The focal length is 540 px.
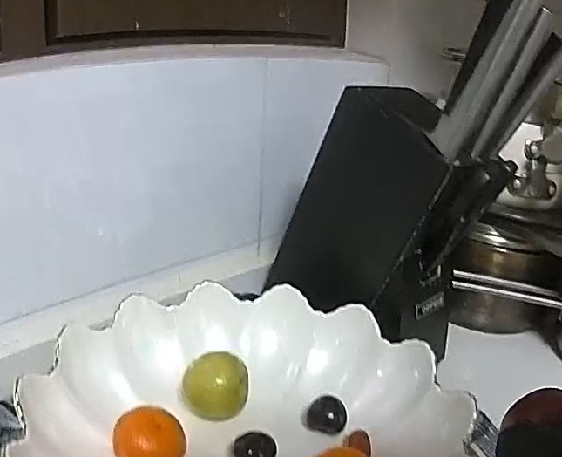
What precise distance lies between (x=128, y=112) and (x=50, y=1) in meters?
0.13

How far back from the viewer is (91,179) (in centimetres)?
39.7

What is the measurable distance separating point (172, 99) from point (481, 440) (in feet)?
1.20

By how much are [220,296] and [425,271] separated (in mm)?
166

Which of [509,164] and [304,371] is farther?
[304,371]

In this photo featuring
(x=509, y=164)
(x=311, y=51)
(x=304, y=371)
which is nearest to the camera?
(x=509, y=164)

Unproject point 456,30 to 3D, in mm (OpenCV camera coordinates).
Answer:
(225, -263, 633)

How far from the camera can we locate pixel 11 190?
1.153ft

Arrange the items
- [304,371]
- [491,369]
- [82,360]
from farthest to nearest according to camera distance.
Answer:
1. [491,369]
2. [304,371]
3. [82,360]

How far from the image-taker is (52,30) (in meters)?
0.40

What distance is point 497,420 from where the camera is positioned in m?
0.41

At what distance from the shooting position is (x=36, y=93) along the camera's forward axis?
343 millimetres

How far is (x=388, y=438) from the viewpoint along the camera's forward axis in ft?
1.14

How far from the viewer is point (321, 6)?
0.60m

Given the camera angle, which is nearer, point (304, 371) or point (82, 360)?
point (82, 360)

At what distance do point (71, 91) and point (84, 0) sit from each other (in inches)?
4.22

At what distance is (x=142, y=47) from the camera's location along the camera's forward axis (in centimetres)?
44.9

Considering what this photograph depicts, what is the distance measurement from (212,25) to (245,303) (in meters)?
0.28

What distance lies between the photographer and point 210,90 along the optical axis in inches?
17.68

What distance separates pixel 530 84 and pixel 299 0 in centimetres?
30.6

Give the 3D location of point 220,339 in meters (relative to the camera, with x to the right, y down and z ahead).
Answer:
(-0.047, 0.087, 0.414)

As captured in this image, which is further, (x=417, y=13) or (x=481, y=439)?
(x=417, y=13)

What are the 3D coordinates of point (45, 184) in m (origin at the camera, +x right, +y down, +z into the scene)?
(-0.170, -0.039, 0.369)
